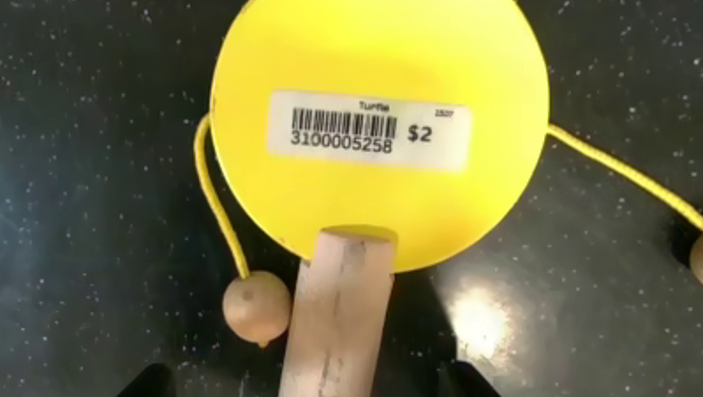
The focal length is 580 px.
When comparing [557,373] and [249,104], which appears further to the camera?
[557,373]

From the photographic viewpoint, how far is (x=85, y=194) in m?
0.095

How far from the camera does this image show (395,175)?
0.283ft

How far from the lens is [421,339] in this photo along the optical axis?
0.106 metres

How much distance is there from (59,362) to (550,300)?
90 millimetres

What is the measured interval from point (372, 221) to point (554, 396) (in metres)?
0.052

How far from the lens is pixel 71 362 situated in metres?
0.101

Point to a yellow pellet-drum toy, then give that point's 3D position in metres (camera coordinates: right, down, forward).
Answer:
(379, 101), at (0.004, -0.014, 0.084)

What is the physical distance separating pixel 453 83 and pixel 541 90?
1.2cm

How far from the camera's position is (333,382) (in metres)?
0.086

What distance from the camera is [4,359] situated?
10.0 centimetres

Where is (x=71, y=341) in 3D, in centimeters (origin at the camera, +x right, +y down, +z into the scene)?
(-5.2, 2.7, 10.0)

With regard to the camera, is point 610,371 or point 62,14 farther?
point 610,371

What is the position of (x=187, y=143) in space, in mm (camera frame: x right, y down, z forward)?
(-28, -9, 95)

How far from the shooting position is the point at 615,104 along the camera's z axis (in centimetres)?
10.0

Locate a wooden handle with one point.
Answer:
[325, 364]

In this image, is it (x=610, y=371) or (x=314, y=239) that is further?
(x=610, y=371)

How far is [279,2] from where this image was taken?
80 mm
